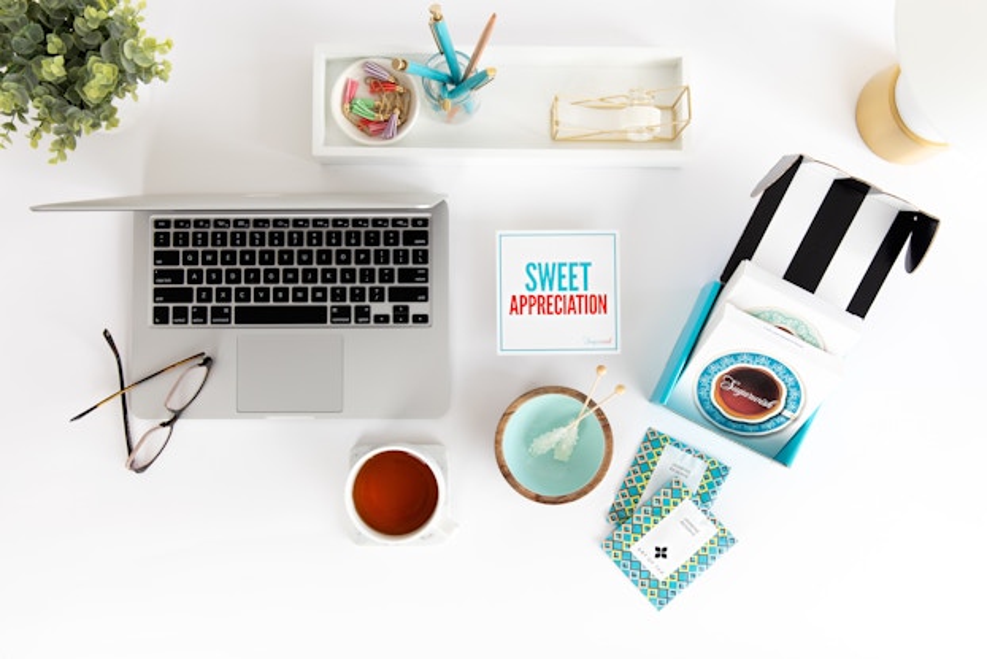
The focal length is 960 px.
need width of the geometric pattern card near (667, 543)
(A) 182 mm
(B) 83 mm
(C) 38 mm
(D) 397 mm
B
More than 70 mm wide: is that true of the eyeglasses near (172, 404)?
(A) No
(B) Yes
B
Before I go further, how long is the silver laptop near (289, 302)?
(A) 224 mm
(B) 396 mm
B
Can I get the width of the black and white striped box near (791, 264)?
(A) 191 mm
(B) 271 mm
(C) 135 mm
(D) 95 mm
C
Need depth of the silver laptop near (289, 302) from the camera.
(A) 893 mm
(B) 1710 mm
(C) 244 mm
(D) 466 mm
A
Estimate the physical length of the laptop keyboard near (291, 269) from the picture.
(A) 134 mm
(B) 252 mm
B
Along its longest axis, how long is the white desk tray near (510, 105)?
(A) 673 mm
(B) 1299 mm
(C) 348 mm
C
